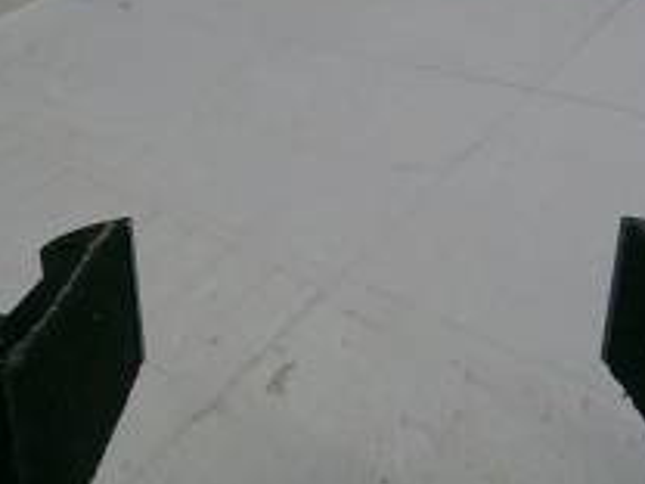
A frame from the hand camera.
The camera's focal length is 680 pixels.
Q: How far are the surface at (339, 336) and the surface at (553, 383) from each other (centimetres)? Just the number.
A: 5.5
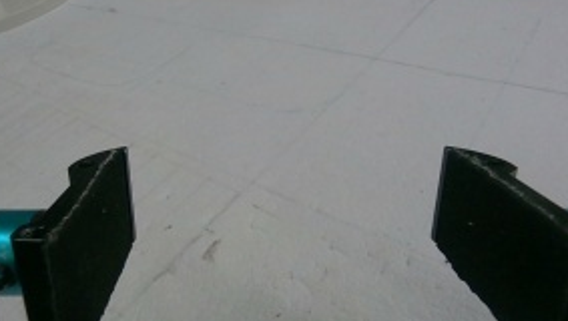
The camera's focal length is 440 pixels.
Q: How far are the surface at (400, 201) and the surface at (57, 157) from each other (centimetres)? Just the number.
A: 18.3
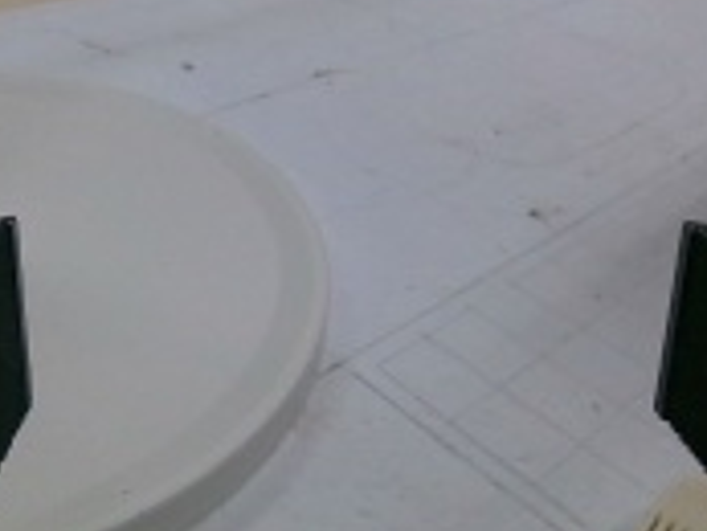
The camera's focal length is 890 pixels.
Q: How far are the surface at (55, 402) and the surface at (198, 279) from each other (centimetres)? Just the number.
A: 5.4
